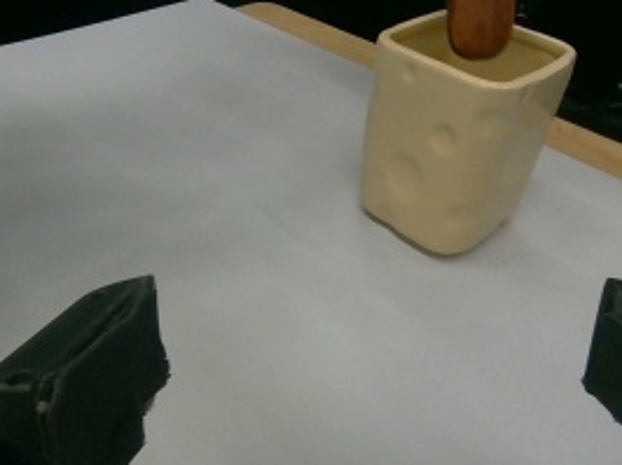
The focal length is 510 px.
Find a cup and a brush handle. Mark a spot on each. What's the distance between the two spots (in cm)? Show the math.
Cup: pixel (461, 110), depth: about 23.7 cm
Brush handle: pixel (485, 19), depth: about 23.5 cm
Gap across the image: about 4.4 cm
Depth gap = 23.7 - 23.5 = 0.2 cm
Distance = sqrt(gap across the image^2 + depth gap^2) = sqrt(4.4^2 + 0.2^2) = 4.4 cm
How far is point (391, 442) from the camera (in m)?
0.221
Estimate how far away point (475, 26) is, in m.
0.239
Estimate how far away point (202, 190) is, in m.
0.341
